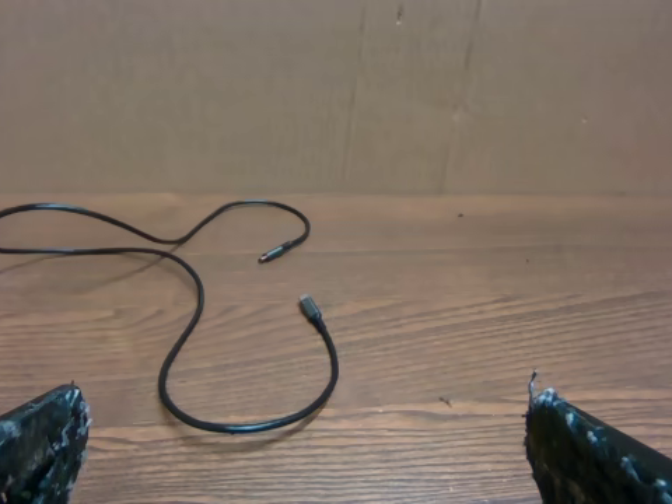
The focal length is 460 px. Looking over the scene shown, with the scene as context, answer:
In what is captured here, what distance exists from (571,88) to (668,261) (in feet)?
0.846

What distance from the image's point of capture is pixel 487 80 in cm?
60.6

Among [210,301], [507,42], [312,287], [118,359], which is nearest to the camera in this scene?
[118,359]

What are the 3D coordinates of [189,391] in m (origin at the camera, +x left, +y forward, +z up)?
(0.102, 0.311, -0.097)

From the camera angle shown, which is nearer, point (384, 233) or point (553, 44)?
point (384, 233)

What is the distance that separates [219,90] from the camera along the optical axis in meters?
0.548

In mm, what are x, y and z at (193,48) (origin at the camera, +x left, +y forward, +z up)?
(166, 521, 238)

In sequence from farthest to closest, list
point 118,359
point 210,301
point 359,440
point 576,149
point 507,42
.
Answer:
point 576,149 → point 507,42 → point 210,301 → point 118,359 → point 359,440

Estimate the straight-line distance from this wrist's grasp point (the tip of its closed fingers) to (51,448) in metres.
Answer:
0.049

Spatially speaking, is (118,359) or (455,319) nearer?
(118,359)

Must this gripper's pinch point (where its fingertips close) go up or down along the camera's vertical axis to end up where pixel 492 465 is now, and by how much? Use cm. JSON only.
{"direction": "down", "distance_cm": 9.9}

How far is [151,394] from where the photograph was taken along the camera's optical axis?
30.5 cm

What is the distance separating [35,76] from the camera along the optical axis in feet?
1.648

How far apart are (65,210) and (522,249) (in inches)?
20.92

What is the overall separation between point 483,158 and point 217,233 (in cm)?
39.1

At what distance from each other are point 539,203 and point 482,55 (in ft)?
0.738

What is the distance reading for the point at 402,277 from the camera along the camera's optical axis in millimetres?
462

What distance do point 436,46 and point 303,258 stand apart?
1.058 ft

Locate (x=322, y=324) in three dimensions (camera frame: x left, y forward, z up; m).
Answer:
(0.012, 0.383, -0.061)

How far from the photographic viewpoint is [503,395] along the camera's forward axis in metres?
0.336

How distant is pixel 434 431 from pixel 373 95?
0.427 m

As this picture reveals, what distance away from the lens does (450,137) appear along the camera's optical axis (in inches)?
24.93

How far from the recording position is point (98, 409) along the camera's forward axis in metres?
0.290

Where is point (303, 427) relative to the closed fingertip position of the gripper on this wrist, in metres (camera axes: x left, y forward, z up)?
(0.016, 0.200, -0.081)

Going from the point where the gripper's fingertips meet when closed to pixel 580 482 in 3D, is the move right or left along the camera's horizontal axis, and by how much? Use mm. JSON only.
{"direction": "right", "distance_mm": 48}

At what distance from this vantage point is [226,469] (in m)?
0.263

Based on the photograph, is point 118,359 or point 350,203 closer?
point 118,359
